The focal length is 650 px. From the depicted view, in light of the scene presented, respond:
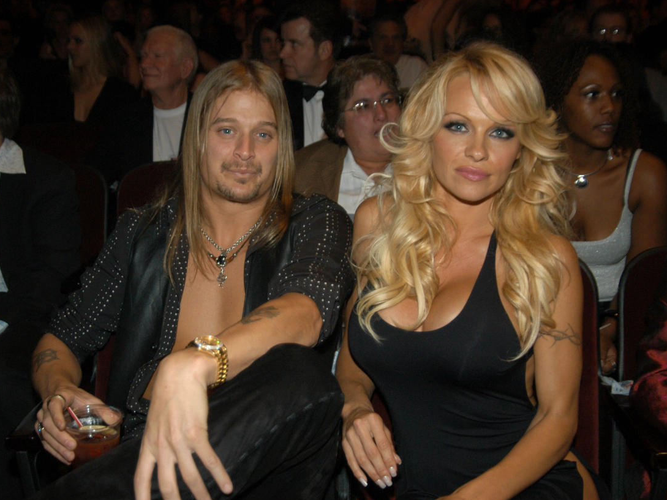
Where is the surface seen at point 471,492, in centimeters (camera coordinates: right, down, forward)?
(30, 52, 139)

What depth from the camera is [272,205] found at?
193 centimetres

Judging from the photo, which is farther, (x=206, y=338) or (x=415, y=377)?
(x=415, y=377)

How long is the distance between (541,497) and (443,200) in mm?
781

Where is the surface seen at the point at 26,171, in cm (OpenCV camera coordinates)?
(-119, -31, 250)

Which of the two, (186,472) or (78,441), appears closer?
(186,472)

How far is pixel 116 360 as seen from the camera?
5.91ft

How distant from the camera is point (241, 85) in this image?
1851 millimetres

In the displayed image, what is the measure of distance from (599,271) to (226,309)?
1.50m

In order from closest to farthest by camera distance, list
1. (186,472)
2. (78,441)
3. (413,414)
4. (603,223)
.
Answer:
1. (186,472)
2. (78,441)
3. (413,414)
4. (603,223)

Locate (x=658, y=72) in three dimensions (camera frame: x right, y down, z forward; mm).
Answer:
(2198, -1203, 4456)

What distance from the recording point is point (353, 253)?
6.03 ft

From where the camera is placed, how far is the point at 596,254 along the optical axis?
251 centimetres

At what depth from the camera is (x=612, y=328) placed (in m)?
2.30

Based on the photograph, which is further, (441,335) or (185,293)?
(185,293)

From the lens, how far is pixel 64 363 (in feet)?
5.77

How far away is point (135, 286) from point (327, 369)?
2.67 ft

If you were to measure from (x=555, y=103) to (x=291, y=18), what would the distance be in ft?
6.25

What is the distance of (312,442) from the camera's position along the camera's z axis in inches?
48.7

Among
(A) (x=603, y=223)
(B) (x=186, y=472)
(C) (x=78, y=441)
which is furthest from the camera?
(A) (x=603, y=223)

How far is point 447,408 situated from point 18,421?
4.43 feet

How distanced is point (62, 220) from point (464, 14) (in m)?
3.08

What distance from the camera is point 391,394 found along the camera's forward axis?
5.39ft
